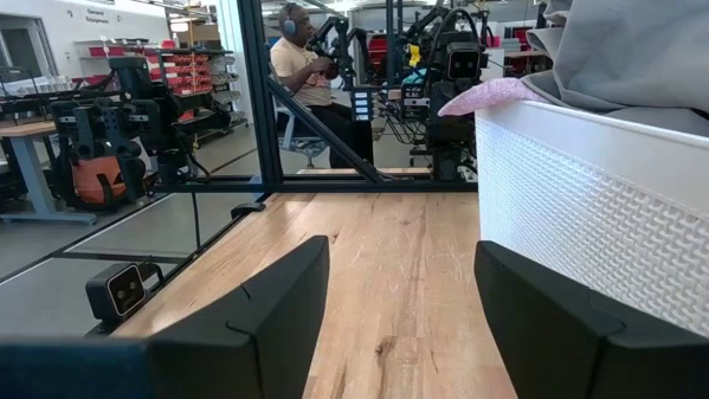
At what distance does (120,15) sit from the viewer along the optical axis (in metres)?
4.68

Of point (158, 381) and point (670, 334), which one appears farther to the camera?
point (670, 334)

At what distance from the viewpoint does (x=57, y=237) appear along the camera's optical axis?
2905 mm

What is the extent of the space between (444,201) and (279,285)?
69.5cm

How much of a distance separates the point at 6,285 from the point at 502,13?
201.67 inches

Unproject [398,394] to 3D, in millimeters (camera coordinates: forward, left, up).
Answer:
(321, -37, -165)

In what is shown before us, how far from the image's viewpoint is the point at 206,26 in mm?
4813

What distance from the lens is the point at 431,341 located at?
0.38 meters

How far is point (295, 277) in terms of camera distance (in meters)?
0.08

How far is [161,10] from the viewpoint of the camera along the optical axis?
4.88 m

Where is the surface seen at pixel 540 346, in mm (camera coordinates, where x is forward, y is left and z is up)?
(74, -36, -29)

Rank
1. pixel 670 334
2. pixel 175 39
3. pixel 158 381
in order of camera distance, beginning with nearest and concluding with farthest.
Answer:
1. pixel 158 381
2. pixel 670 334
3. pixel 175 39

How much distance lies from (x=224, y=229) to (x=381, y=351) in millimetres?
423

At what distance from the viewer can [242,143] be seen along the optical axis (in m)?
4.41

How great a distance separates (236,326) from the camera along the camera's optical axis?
61 millimetres

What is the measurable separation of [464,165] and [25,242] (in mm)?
3422

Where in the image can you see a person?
[302,69]

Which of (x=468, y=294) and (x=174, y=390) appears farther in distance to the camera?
(x=468, y=294)
